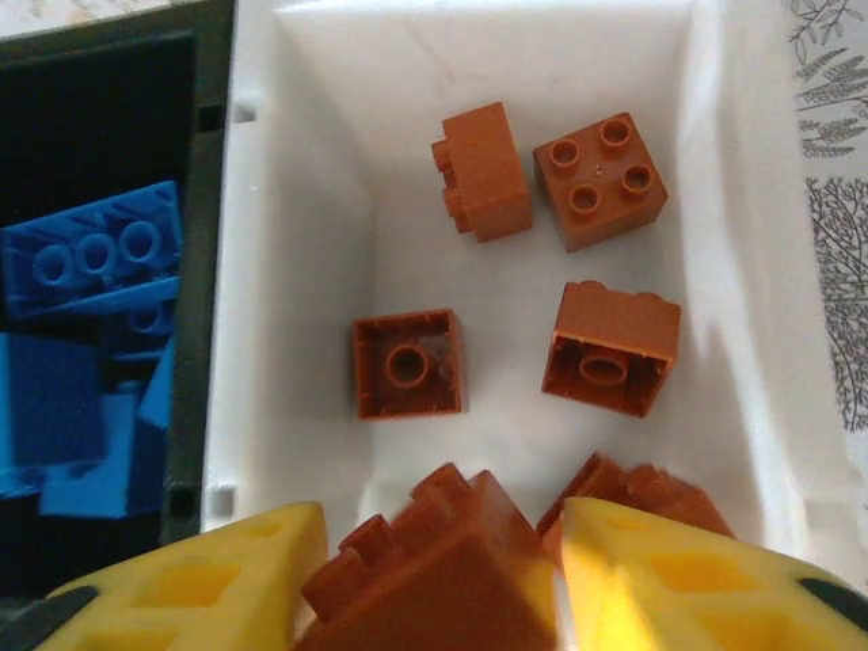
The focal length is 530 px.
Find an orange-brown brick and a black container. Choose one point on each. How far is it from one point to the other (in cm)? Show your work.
Orange-brown brick: at (601, 183), depth ≈ 16.1 cm
Black container: at (113, 107), depth ≈ 15.9 cm
Difference in the image plane ≈ 15.0 cm
Depth difference = 16.1 - 15.9 = 0.2 cm
Total distance = √(difference in the image plane² + depth difference²) = √(15.0² + 0.2²) = 15.0 cm
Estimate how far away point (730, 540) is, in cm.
7.2
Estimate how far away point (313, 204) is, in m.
0.144
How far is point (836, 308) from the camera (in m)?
0.162
